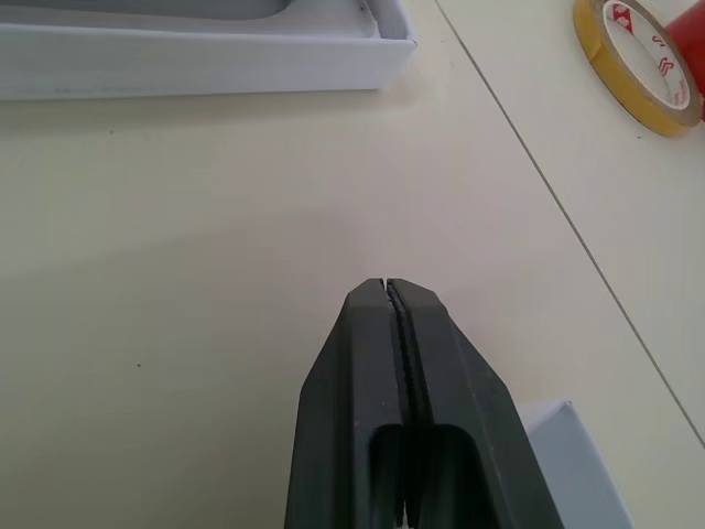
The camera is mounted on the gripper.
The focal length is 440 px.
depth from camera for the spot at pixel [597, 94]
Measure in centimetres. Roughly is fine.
Approx. 25 cm.
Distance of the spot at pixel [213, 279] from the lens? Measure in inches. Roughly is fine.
Approx. 4 in.
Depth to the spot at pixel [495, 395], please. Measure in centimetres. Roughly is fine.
Approx. 6 cm.
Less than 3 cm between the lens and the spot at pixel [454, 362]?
Nope.
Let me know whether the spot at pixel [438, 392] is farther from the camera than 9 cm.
Nope.
